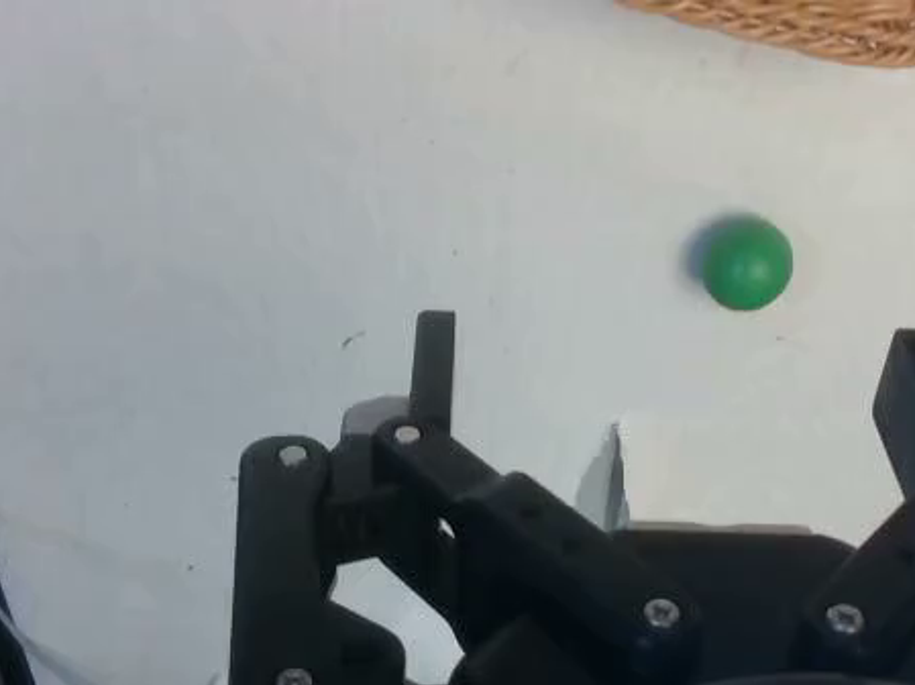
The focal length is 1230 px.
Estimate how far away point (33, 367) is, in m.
0.67
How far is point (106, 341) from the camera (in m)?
0.65
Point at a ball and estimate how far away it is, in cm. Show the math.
Pixel: (744, 264)
Opposite edges: (746, 217), (746, 308)
Apparent size = 308 - 217 = 91 px
Physical size ≈ 4.2 cm
Depth = focal length * physical size / apparent size = 1230 * 4.2 / 91 = 56.8 cm
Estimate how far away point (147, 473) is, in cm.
72.1
